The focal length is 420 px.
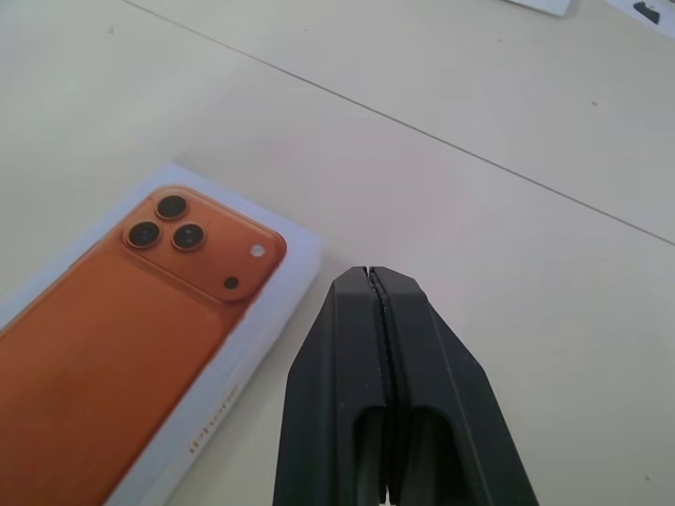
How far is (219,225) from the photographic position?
0.528 ft

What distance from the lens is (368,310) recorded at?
0.073m

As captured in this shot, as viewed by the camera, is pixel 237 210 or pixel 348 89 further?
pixel 348 89

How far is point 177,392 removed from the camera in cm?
12.8

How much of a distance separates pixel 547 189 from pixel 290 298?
146 mm

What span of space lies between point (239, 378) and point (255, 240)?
51 millimetres

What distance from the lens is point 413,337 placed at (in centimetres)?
6.7

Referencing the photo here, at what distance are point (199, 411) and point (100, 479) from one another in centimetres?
3.1

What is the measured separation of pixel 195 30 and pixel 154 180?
5.55 inches

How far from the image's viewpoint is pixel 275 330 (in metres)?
0.146

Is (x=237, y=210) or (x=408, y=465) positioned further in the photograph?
(x=237, y=210)

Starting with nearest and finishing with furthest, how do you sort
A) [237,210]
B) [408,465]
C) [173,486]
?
1. [408,465]
2. [173,486]
3. [237,210]

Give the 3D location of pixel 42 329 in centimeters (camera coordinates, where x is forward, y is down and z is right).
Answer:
(13.7, 2.6, -9.6)

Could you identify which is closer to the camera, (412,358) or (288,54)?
(412,358)

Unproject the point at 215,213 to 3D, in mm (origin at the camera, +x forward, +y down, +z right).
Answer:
(163, -15, -46)

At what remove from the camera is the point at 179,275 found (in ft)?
0.490

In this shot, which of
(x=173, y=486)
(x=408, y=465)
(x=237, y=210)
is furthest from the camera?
(x=237, y=210)

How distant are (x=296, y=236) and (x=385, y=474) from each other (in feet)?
0.357

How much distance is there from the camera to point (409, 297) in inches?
2.96

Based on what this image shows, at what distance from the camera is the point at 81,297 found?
14.3 cm

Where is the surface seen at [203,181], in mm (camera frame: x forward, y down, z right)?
(177, -30, -55)

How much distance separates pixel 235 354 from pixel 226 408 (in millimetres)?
17

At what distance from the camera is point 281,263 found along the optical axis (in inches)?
6.09
